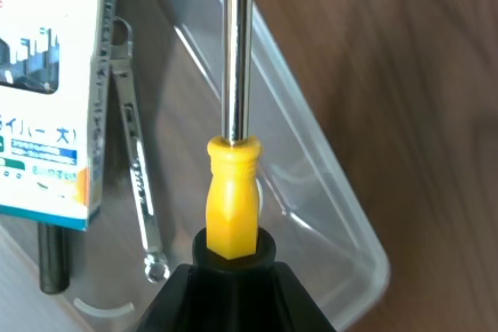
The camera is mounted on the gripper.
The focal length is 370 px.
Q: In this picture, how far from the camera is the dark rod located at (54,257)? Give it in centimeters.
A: around 22.6 centimeters
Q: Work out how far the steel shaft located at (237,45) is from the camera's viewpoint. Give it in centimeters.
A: around 7.2 centimeters
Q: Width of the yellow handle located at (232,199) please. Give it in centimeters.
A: around 1.1 centimeters
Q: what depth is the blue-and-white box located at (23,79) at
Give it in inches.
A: around 6.6 inches
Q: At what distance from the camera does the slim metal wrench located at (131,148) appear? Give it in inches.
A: around 9.3 inches
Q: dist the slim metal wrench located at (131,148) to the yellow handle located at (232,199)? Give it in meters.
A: around 0.169 meters
